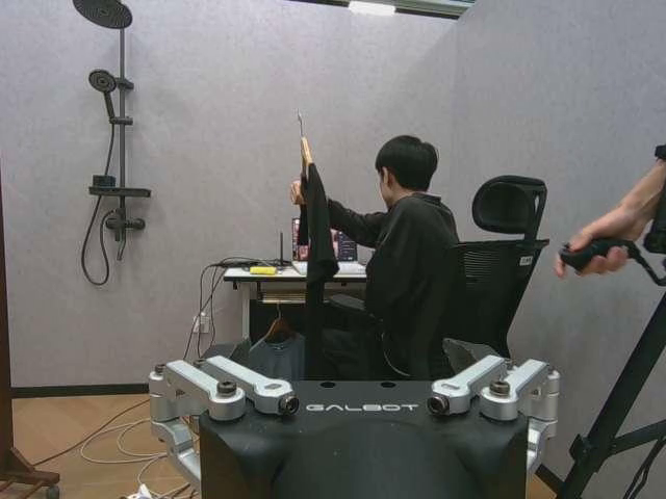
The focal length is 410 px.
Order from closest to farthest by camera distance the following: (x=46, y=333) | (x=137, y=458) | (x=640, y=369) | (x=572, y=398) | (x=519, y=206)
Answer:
(x=640, y=369) → (x=519, y=206) → (x=572, y=398) → (x=137, y=458) → (x=46, y=333)

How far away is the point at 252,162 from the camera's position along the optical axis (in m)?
2.275

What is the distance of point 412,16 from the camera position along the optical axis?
2136mm

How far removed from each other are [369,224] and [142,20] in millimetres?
1696

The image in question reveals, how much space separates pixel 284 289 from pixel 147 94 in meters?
1.303

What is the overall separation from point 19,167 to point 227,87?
1153 mm

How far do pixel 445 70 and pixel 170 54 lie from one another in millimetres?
1564

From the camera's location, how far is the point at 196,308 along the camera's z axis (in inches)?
90.26

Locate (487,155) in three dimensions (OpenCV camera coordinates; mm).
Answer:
(810, -490, 2055)

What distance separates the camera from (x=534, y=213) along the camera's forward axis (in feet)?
3.739

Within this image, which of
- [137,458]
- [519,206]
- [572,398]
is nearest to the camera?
[519,206]

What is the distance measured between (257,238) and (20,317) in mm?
1322

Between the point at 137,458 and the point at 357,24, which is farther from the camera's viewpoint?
the point at 357,24

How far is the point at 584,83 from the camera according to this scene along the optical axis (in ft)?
4.754

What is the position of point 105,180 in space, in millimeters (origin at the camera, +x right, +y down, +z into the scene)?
(-1131, -364, 2060)

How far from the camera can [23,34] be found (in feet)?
6.704

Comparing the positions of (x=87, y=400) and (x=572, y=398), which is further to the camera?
(x=87, y=400)

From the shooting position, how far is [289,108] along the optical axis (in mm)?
2282

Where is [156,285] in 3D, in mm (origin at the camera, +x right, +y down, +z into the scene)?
(-948, 186, 2249)

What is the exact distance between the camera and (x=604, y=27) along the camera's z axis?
1368 mm

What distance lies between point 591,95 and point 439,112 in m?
1.076

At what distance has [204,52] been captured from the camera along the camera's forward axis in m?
2.186

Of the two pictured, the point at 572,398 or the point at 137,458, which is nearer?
the point at 572,398
